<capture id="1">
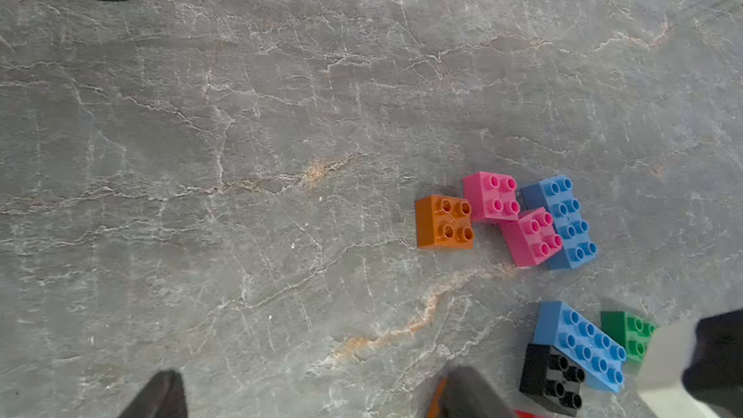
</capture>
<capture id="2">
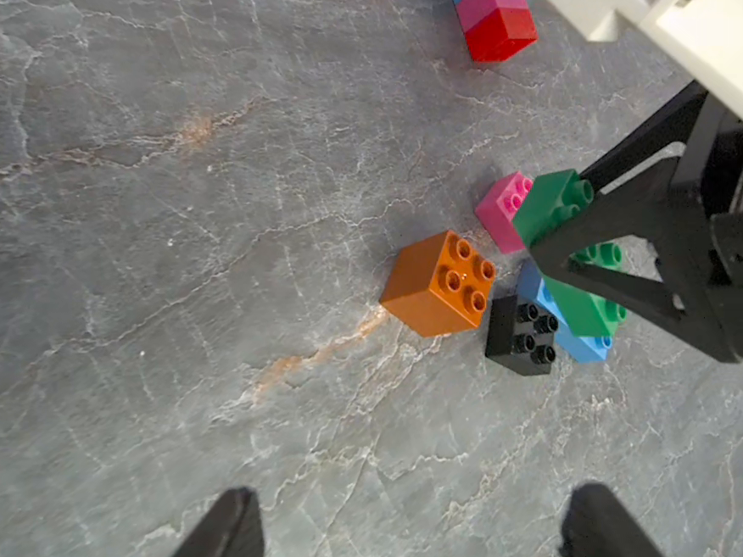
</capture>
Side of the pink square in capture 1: right.
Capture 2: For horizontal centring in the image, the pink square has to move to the left.
